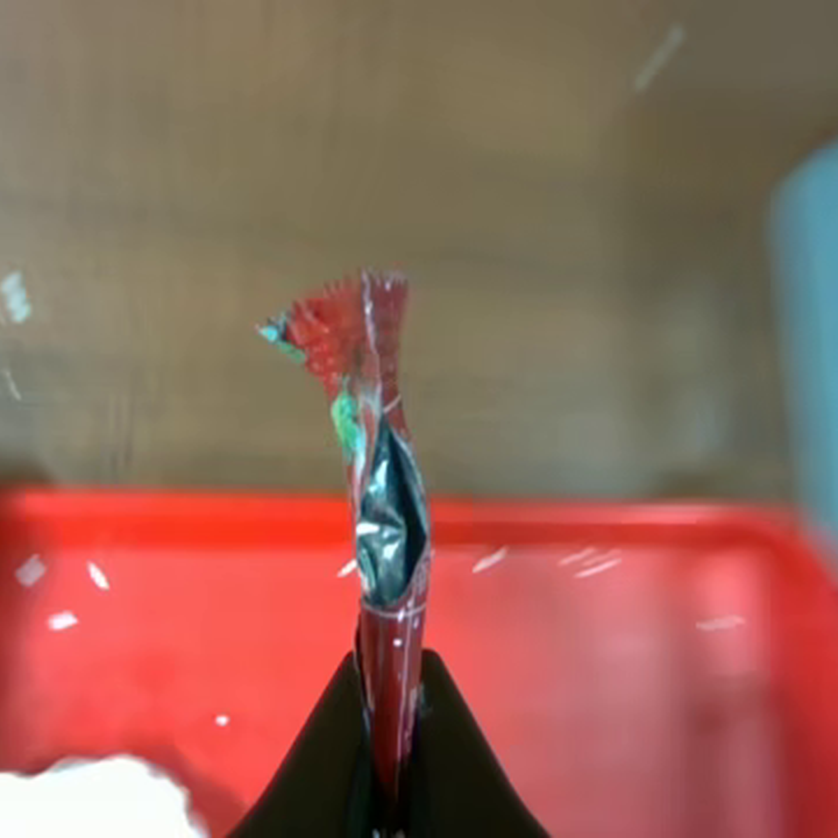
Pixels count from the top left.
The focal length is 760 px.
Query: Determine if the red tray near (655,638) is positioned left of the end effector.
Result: no
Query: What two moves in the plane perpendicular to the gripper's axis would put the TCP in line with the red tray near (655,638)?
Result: The alignment correction needed for the red tray near (655,638) in the end effector's frame is 0.087 m right and 0.106 m down.
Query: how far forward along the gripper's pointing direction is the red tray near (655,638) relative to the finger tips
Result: Depth-wise, along the approach, the red tray near (655,638) lies in front of the fingers by 0.126 m.
